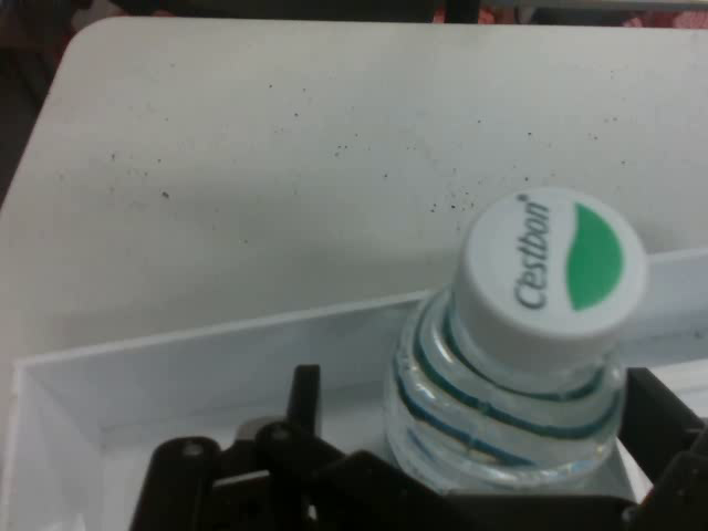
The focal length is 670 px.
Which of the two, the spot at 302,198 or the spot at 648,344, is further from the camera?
the spot at 302,198
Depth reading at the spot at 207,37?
around 17.8 inches
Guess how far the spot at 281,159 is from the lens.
around 15.5 inches
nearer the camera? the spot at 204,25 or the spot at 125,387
the spot at 125,387
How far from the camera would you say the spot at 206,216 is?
around 14.8 inches
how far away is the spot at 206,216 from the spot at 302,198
around 2.2 inches
